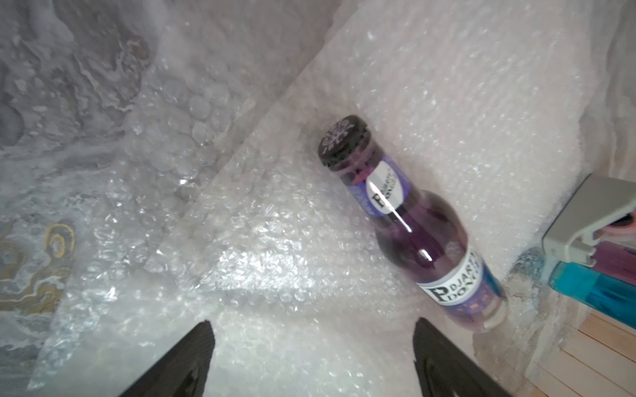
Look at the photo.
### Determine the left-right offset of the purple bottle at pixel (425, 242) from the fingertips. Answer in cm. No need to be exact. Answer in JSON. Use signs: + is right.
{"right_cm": 7}

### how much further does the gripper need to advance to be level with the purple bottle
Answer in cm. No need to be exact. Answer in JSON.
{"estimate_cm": 5}

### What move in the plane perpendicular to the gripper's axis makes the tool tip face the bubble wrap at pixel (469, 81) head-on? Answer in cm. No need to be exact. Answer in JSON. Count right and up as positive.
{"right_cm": 12, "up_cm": 9}

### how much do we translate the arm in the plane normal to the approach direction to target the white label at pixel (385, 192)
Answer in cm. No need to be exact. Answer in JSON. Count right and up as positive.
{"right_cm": 4, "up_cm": 4}

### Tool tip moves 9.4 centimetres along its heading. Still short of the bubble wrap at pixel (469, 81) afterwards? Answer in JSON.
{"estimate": true}

